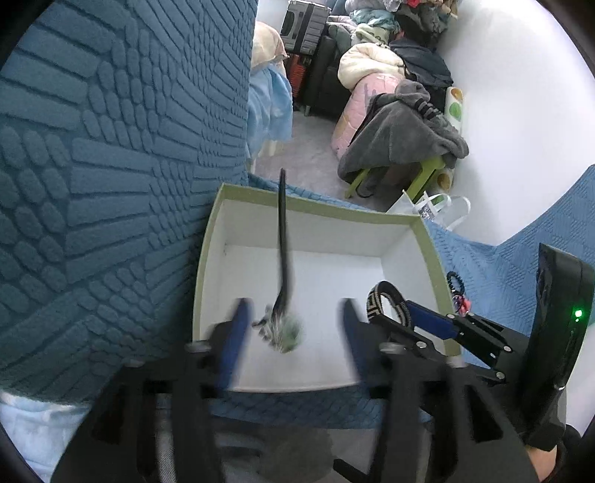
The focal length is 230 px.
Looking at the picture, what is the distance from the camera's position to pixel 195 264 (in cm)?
19.4

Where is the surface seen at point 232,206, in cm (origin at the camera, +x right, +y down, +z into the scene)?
(-6.8, -3.7, 23.3)

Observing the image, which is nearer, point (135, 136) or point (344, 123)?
point (135, 136)

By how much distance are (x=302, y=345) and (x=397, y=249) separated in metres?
0.178

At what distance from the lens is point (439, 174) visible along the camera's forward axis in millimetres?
858

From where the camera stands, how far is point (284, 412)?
0.648 feet

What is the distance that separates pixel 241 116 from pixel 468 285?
525mm

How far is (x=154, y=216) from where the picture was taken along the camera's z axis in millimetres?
120

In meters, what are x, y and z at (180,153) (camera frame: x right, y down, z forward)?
(-0.082, -0.062, 0.139)

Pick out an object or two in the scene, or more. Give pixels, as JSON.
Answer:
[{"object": "green-headed hairpin", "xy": [283, 324]}]

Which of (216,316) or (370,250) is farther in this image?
(370,250)

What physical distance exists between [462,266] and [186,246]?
52.2cm

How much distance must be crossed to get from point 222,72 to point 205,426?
0.239 m

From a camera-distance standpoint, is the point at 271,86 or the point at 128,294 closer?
the point at 128,294

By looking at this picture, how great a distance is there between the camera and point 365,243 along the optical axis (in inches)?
11.29

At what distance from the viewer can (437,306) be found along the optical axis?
0.700 feet

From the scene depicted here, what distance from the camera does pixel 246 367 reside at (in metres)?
0.218

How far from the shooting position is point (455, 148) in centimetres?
61.1
